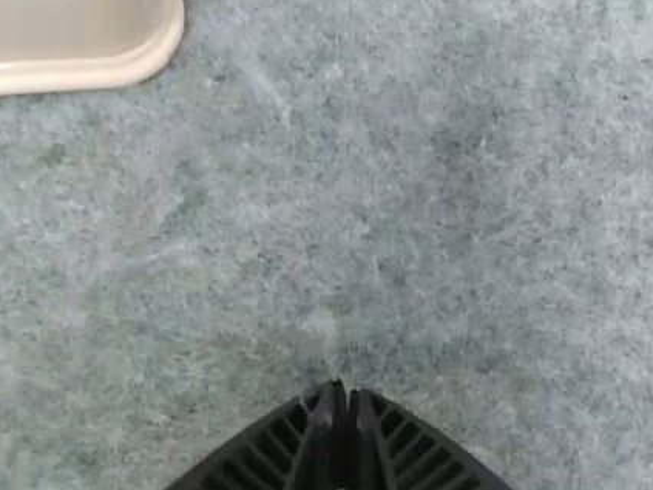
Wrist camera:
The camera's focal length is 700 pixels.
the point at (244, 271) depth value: 15.0 centimeters.
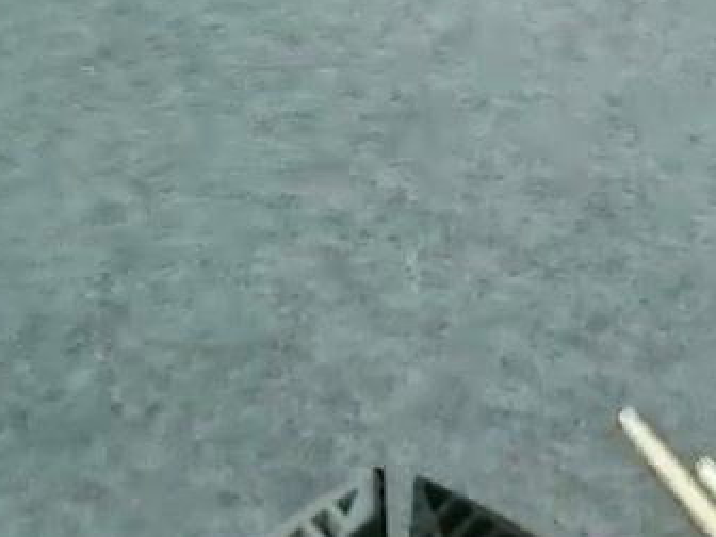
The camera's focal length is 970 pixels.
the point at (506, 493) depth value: 23.0 centimeters.
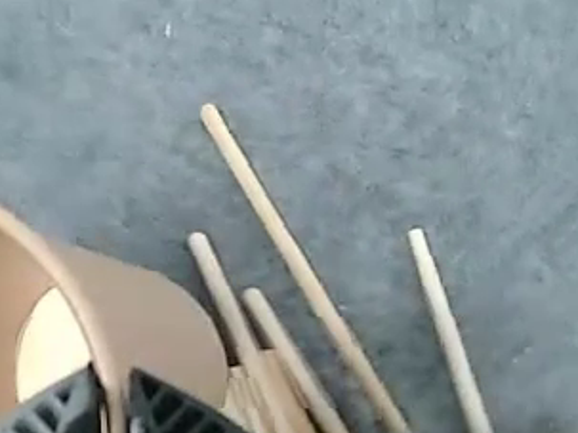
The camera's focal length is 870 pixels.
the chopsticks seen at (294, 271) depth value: 27.4 centimeters.
